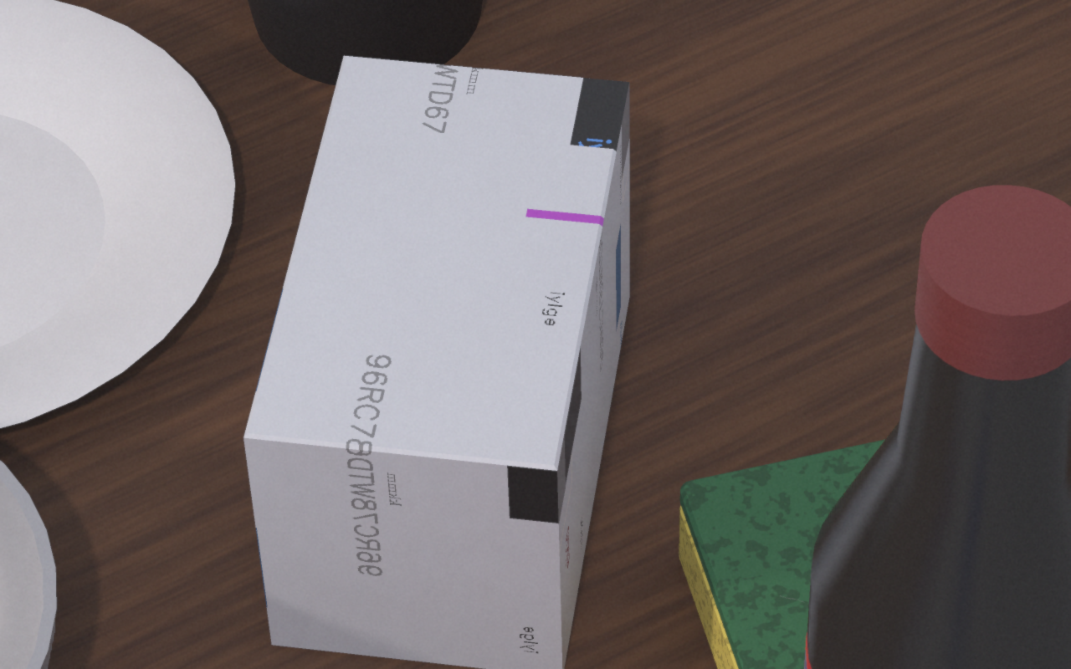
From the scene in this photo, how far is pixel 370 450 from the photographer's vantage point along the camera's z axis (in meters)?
0.760

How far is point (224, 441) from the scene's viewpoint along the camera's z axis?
34.03 inches

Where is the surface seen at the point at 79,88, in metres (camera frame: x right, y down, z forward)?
(-0.123, -0.066, 0.931)

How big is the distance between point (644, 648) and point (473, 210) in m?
0.112

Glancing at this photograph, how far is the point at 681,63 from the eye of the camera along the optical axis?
947mm

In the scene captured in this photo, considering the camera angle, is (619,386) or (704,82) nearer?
(619,386)

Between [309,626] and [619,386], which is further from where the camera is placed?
[619,386]

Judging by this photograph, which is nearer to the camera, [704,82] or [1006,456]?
[1006,456]

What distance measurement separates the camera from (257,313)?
0.892 m

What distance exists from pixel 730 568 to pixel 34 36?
0.874 feet

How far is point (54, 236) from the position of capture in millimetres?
905

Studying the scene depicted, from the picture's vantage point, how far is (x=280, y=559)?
0.796 meters

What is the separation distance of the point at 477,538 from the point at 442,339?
4.5 cm

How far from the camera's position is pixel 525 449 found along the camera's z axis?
2.487 ft

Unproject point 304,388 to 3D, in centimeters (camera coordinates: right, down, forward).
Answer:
(-5.1, 1.2, 77.1)

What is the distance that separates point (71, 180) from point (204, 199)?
0.138 ft

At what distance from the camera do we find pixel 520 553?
0.780 m
